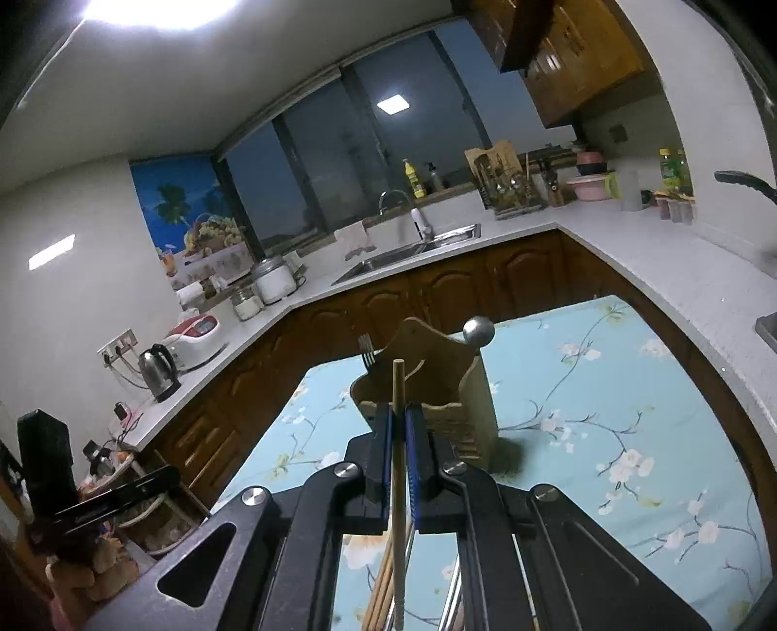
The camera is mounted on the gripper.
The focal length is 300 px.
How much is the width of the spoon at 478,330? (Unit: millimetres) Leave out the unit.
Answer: 36
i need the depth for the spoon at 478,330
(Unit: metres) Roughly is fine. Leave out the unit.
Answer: 0.31
